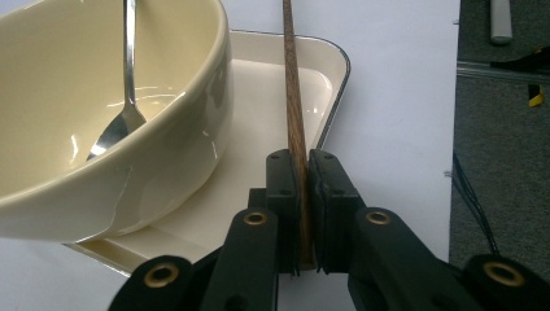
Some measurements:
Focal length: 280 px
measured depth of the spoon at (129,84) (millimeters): 132
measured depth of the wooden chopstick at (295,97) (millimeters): 134
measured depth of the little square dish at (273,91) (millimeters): 171
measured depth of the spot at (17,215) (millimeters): 66
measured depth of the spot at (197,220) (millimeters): 126
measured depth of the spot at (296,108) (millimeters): 129
